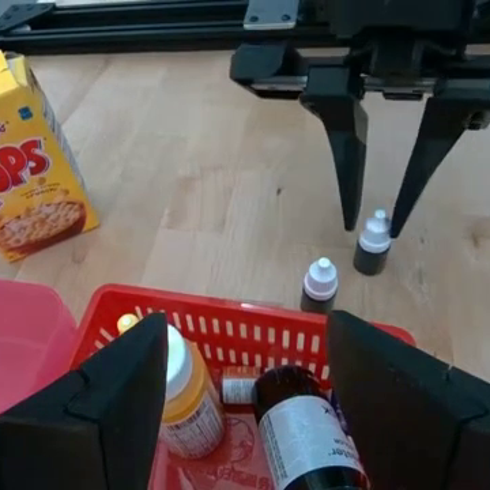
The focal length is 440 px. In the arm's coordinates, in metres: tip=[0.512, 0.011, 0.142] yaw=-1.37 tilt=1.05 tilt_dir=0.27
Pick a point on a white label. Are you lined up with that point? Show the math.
White label: at (306, 443)
Going straight down, the gripper lands at: (259, 446)
Offset right in the picture ≈ 0.020 m
Offset up in the picture ≈ -0.003 m
Picture right, in the arm's axes = (cos(yaw), sin(yaw)) = (cos(-1.37), sin(-1.37)) = (0.199, -0.980)
Picture up, in the arm's axes = (-sin(yaw), cos(yaw)) = (0.980, 0.199)
Move = offset right × picture right + offset up × picture up = 0.020 × (0.199, -0.980) + (-0.003) × (0.980, 0.199) = (0.001, -0.020) m
Goal = tip + move = (0.512, 0.011) + (0.001, -0.020) = (0.513, -0.009) m
Distance to move = √(0.001² + (-0.020)²) = 0.02002 m
Lined up (within 0.02 m)? 0.02002 ≥ 0.02, so no
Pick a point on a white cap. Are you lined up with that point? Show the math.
White cap: at (319, 281)
Going straight down, the gripper lands at: (259, 446)
Offset right in the picture ≈ 0.039 m
Offset up in the picture ≈ 0.079 m
Picture right, in the arm's axes = (cos(yaw), sin(yaw)) = (cos(-1.37), sin(-1.37)) = (0.199, -0.980)
Picture up, in the arm's axes = (-sin(yaw), cos(yaw)) = (0.980, 0.199)
Move = offset right × picture right + offset up × picture up = 0.039 × (0.199, -0.980) + 0.079 × (0.980, 0.199) = (0.085, -0.022) m
Goal = tip + move = (0.512, 0.011) + (0.085, -0.022) = (0.597, -0.011) m
Distance to move = √(0.085² + (-0.022)²) = 0.088 m
Lined up (within 0.02 m)? 0.088 ≥ 0.02, so no
